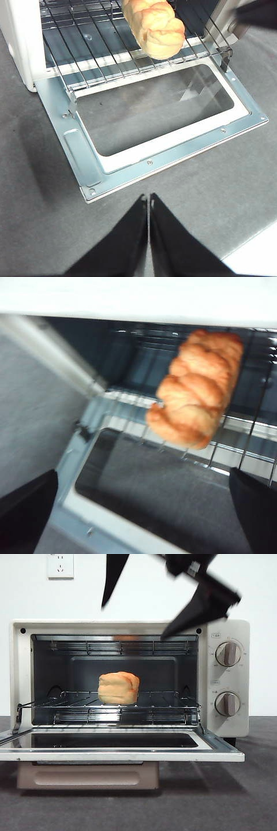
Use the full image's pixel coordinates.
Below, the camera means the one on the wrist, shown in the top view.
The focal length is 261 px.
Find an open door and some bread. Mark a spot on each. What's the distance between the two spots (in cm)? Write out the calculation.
Open door: pixel (167, 155), depth ~ 32.1 cm
Bread: pixel (155, 22), depth ~ 30.4 cm
Offset across the image ~ 15.6 cm
Depth offset = 32.1 - 30.4 = 1.7 cm
Straight-line distance = sqrt(offset across the image**2 + depth offset**2) = sqrt(15.6**2 + 1.7**2) = 15.7 cm
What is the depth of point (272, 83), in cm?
50.1
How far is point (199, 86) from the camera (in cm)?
44.7
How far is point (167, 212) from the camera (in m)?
0.10
